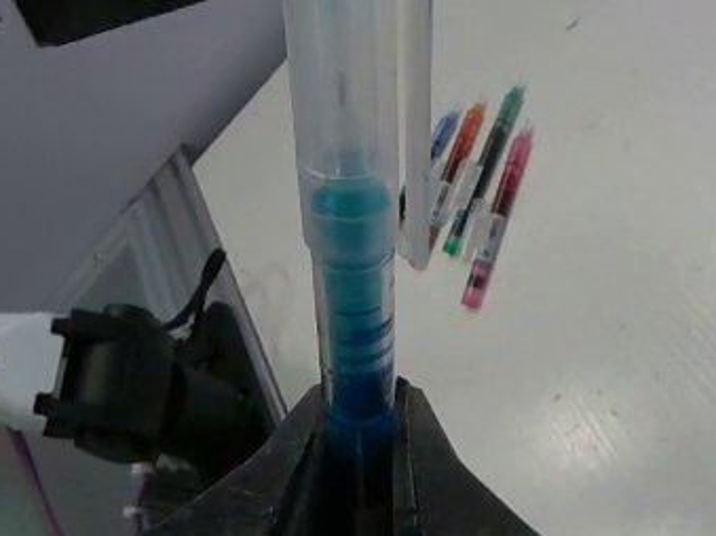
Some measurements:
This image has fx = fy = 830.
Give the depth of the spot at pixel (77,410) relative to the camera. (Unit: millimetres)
About 474 millimetres
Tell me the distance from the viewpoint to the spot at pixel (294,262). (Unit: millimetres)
About 623 millimetres
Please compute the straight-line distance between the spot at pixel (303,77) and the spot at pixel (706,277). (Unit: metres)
About 0.371 metres
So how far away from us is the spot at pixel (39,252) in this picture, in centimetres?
About 80.1 centimetres
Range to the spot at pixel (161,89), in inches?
About 28.8 inches
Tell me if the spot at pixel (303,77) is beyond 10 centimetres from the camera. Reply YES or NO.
NO
